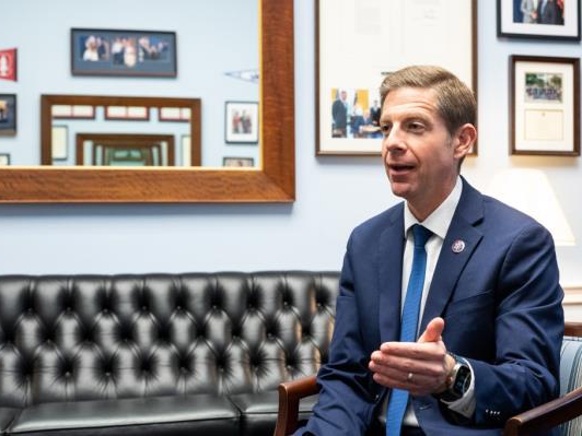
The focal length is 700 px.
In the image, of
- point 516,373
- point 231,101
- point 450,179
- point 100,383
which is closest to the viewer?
point 516,373

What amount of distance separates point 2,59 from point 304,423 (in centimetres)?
229

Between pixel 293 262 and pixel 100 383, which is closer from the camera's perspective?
pixel 100 383

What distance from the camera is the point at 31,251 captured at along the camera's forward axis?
334 cm

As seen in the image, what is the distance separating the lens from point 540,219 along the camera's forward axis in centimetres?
331

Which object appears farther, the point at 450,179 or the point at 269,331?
the point at 269,331

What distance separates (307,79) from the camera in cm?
367

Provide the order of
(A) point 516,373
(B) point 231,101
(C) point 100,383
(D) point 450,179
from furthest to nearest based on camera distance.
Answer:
(B) point 231,101
(C) point 100,383
(D) point 450,179
(A) point 516,373

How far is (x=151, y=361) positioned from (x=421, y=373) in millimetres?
1839

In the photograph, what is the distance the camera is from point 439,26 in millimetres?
3812

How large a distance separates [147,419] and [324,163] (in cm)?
166

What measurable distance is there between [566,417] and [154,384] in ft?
6.08

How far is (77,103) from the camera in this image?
3387 mm

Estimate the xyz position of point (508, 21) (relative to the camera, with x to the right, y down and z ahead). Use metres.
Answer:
(1.20, -1.09, 3.90)

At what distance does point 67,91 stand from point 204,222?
0.92 meters

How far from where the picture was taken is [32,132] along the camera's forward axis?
3348 millimetres

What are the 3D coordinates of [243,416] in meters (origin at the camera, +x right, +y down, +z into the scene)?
(-0.18, 0.77, 2.72)

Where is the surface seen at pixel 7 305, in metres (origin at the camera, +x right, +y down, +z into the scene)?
(-1.23, 0.38, 3.03)

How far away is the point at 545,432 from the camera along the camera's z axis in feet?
5.88

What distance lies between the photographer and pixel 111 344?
308 cm

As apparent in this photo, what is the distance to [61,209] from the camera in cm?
337

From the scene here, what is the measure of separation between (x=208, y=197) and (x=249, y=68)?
700mm

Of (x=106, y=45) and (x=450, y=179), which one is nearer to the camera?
(x=450, y=179)
